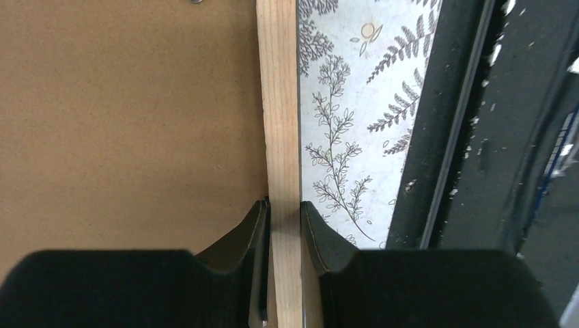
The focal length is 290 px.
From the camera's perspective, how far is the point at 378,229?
210 mm

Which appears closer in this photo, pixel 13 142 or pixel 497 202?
pixel 13 142

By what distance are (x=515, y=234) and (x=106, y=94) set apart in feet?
0.93

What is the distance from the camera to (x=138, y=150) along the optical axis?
0.17 meters

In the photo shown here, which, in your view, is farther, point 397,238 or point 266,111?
point 397,238

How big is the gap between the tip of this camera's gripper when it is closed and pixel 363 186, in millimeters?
70

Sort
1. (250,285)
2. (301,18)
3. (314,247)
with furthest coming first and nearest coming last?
(301,18)
(314,247)
(250,285)

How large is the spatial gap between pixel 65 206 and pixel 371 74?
0.21 m

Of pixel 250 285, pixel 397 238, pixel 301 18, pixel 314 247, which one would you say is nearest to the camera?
pixel 250 285

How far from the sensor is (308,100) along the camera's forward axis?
0.17 meters

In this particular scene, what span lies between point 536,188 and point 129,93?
0.27 metres

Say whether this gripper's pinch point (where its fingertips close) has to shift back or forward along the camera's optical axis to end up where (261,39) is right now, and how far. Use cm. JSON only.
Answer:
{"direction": "back", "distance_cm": 2.5}

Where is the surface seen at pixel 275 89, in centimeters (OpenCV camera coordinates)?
(-0.7, -3.5, 13.2)

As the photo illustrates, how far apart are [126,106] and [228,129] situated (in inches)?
2.27

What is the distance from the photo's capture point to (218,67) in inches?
6.20

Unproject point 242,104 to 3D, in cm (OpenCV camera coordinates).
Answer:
(-2.7, -3.5, 16.5)

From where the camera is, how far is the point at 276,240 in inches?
6.26

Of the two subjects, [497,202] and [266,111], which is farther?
[497,202]

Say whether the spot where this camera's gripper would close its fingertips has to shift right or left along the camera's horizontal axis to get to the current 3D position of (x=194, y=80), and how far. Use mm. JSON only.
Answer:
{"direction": "left", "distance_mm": 50}

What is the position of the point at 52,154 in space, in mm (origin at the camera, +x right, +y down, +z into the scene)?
(-142, -7, 172)

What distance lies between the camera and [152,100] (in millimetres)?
162

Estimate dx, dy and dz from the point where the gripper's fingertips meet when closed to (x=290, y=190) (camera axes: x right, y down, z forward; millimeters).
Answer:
(2, -7, 0)

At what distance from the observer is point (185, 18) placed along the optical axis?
0.488ft

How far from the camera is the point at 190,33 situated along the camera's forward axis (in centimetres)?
15.1

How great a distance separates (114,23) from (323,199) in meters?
0.16

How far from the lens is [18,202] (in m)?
0.18

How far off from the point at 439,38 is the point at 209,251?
16.7cm
